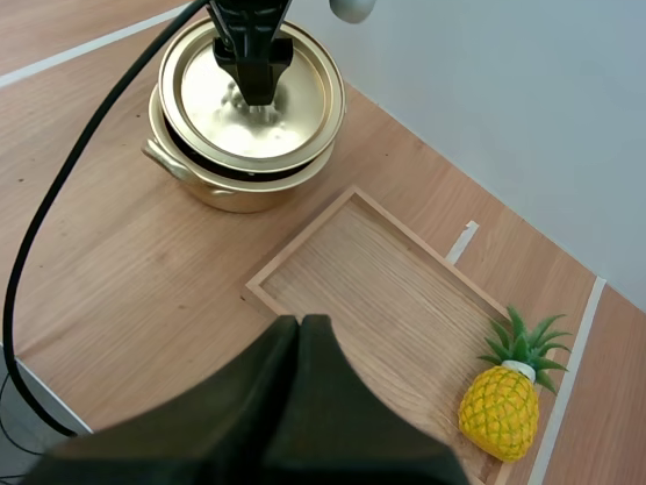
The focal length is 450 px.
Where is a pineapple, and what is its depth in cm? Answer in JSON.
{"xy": [499, 408], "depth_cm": 34.4}
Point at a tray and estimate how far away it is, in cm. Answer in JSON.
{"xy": [411, 327], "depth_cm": 41.9}
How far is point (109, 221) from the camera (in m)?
0.39
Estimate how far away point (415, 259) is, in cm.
46.1
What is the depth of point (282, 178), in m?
0.39
